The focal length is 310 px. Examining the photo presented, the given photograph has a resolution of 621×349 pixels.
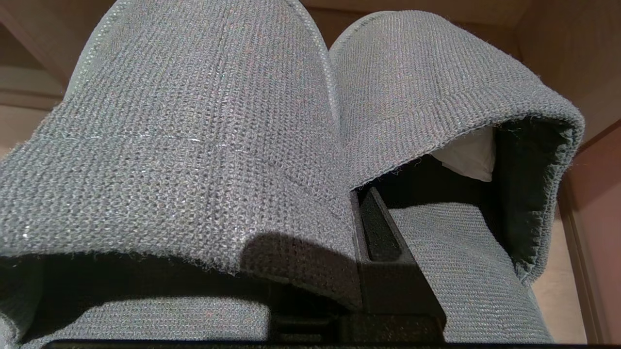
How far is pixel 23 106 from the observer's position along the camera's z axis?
845mm

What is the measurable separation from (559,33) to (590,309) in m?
0.67

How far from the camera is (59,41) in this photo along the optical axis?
670 mm

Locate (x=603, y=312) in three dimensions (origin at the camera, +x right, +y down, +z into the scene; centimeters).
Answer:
(56.9, 26.9, 60.5)

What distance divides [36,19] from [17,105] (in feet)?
1.21

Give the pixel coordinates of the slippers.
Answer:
(194, 121)

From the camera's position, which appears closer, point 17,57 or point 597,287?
point 597,287

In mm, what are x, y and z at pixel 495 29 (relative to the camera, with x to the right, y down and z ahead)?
(578, -458, 978)

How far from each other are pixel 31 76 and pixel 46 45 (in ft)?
0.73

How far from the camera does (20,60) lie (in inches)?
32.03

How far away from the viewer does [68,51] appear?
69.6 cm

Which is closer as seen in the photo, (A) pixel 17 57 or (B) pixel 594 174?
(B) pixel 594 174

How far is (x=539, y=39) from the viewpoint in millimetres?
885

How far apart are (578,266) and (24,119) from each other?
54.54 inches

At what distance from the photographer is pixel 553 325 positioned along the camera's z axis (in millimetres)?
610

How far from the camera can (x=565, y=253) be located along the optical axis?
67.5cm

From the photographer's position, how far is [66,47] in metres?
0.69
